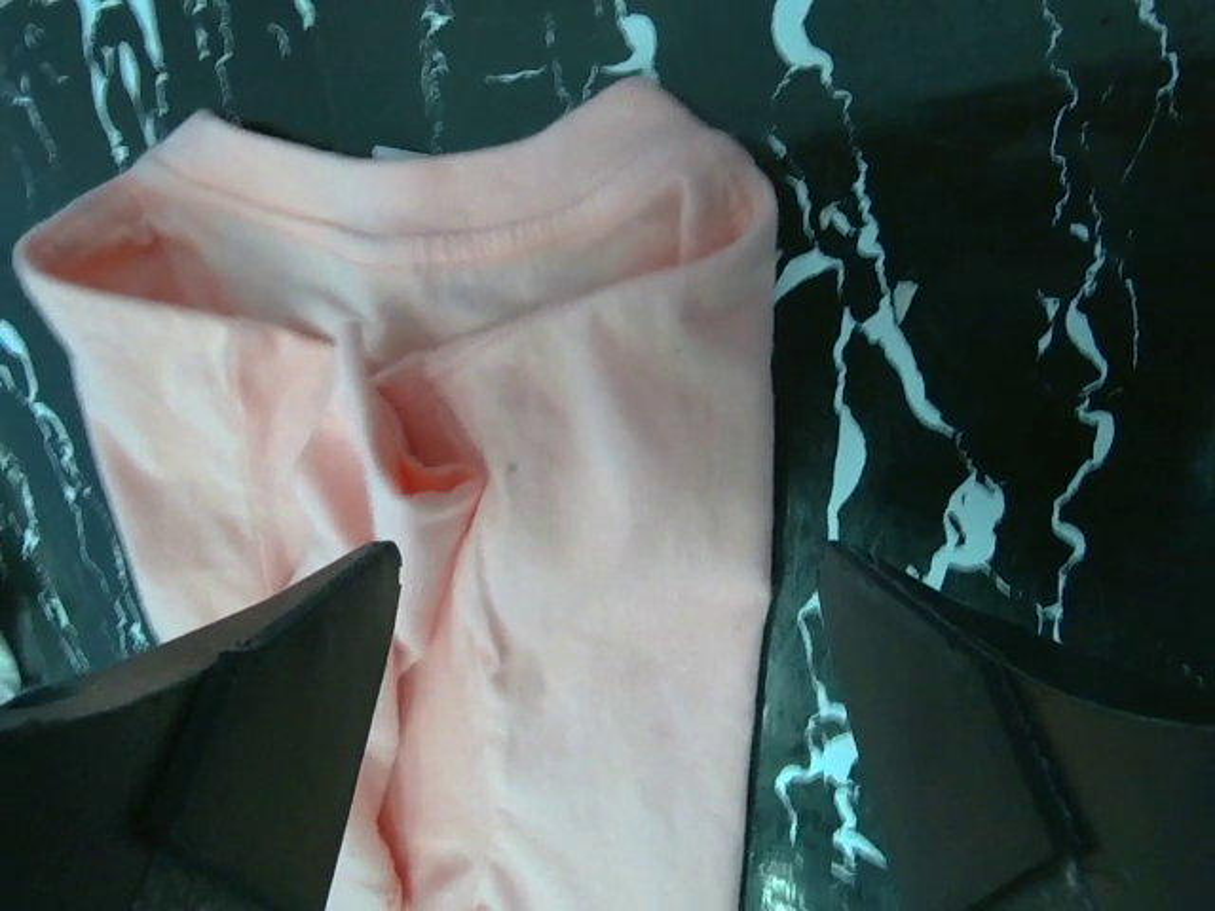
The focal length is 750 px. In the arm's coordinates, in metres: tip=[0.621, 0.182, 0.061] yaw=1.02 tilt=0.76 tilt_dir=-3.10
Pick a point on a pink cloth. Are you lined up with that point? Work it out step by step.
Pink cloth: at (486, 359)
Spot straight below the gripper: (673, 512)
Offset right in the picture ≈ -0.051 m
Offset up in the picture ≈ 0.035 m
Picture right, in the arm's axes = (cos(yaw), sin(yaw)) = (cos(1.02), sin(1.02)) = (0.523, 0.852)
Picture up, in the arm's axes = (-sin(yaw), cos(yaw)) = (-0.852, 0.523)
Move = offset right × picture right + offset up × picture up = -0.051 × (0.523, 0.852) + 0.035 × (-0.852, 0.523) = (-0.056, -0.025) m
Target = tip + move = (0.621, 0.182) + (-0.056, -0.025) = (0.565, 0.157) m
Distance to move = √((-0.056)² + (-0.025)²) = 0.061 m
Lined up (within 0.02 m)? 0.061 ≥ 0.02, so no
